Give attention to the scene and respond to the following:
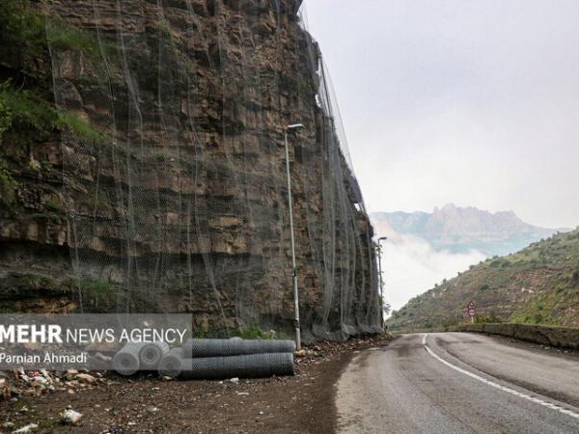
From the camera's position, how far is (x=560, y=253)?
68.3 meters

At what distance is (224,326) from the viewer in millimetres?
13906

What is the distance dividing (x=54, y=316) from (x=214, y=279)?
4965mm

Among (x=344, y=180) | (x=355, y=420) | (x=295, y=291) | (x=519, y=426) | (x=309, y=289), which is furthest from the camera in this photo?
(x=344, y=180)

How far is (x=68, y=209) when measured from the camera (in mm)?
11180

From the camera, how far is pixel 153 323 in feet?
37.2

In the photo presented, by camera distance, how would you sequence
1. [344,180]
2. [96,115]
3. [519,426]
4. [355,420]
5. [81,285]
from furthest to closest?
[344,180] → [96,115] → [81,285] → [355,420] → [519,426]

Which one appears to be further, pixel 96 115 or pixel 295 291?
pixel 295 291

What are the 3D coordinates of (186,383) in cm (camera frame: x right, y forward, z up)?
(-226, 1020, -366)

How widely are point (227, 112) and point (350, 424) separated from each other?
14.4 metres

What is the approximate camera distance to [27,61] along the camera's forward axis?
520 inches

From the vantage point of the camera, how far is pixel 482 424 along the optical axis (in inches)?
210

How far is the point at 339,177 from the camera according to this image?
82.2ft

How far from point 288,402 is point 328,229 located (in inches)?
614

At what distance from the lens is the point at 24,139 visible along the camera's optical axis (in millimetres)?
12140

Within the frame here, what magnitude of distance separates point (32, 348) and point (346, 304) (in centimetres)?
1818

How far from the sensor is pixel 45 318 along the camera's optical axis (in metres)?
10.2

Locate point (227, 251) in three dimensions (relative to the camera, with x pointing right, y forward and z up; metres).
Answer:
(-2.10, 15.63, -1.15)

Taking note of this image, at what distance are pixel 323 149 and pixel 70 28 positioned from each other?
13884 millimetres

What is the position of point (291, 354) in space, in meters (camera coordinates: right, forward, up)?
(0.06, 11.82, -3.51)

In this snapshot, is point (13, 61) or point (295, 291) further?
point (295, 291)

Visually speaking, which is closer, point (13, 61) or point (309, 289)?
point (13, 61)

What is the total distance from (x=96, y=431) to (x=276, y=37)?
21680 mm
